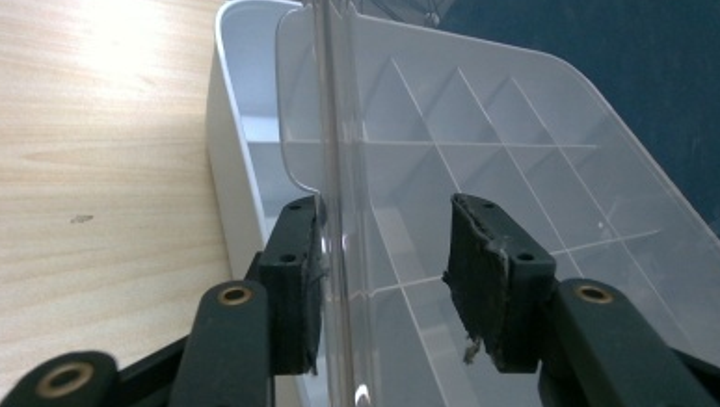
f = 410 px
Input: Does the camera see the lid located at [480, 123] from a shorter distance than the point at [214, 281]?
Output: No.
